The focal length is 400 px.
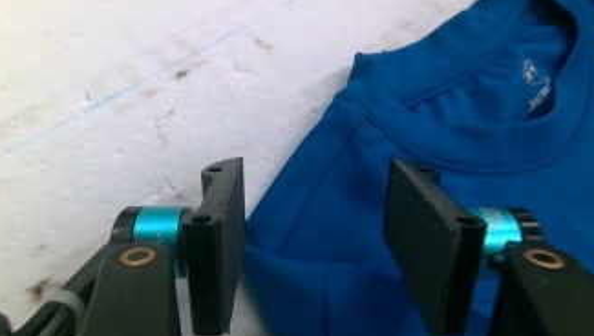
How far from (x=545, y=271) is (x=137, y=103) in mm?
115

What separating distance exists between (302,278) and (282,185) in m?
0.032

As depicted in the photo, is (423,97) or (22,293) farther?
(423,97)

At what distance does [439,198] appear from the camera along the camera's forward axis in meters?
0.083

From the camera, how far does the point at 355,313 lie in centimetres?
9.3

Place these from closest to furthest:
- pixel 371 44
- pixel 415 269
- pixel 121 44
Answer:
pixel 415 269
pixel 121 44
pixel 371 44

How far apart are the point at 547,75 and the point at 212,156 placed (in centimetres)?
13.8

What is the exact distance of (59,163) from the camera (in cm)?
11.0

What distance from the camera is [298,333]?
0.297 ft

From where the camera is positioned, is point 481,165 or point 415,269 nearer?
point 415,269

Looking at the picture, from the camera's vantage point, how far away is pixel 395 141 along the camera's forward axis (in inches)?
5.01

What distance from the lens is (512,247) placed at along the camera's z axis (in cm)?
7.2

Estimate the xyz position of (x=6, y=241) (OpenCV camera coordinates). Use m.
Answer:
(-0.074, 0.019, 0.097)

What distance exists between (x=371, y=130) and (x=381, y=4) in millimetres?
74

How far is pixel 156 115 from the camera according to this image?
123 mm

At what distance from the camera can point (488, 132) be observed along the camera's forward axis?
14.2 centimetres

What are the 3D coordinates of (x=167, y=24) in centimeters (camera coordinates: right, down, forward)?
(-4.6, -5.1, 14.1)

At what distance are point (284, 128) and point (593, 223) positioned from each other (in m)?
0.113

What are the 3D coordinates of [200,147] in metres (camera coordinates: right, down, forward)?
(-0.030, -0.006, 0.122)

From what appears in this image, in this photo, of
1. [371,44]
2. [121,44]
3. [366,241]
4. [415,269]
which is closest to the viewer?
[415,269]

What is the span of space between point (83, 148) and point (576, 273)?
12.0 centimetres

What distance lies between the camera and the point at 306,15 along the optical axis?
0.158 m
